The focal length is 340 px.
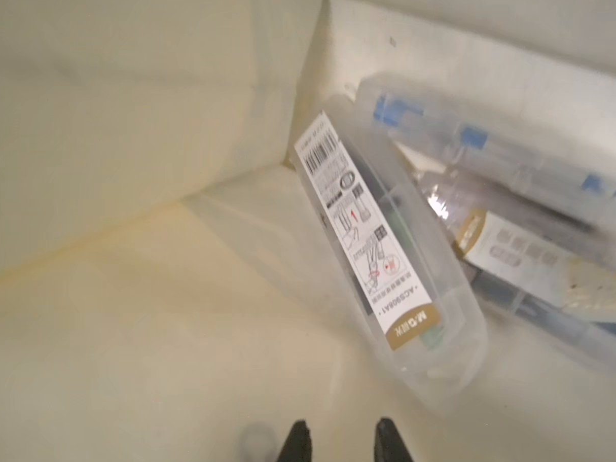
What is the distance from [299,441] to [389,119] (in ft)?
0.447

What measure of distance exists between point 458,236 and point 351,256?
0.159 feet

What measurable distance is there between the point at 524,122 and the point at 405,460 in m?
0.140

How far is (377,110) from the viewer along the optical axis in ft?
0.552

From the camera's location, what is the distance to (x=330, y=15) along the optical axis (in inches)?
6.55

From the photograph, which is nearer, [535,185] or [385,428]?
[385,428]

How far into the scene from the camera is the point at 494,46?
13.9 cm

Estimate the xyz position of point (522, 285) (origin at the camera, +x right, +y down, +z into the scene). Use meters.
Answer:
(0.095, 0.022, 0.143)

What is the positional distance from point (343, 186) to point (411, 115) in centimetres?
4.8

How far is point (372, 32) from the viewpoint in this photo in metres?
0.161

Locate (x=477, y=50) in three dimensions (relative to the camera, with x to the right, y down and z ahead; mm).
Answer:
(74, -72, 144)

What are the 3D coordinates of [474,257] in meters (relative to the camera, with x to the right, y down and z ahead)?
(0.075, 0.011, 0.148)

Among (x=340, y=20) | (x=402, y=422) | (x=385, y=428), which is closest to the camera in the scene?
(x=385, y=428)

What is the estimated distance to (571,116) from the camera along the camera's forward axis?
13.6 cm

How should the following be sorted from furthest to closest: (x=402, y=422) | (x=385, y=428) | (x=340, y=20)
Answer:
(x=340, y=20) → (x=402, y=422) → (x=385, y=428)

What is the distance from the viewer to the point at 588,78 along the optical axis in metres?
0.127

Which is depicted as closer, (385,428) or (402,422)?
(385,428)

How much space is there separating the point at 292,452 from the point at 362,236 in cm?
8.9

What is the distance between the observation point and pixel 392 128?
16.6cm

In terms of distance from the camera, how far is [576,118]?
0.135m

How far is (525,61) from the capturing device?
0.447 ft
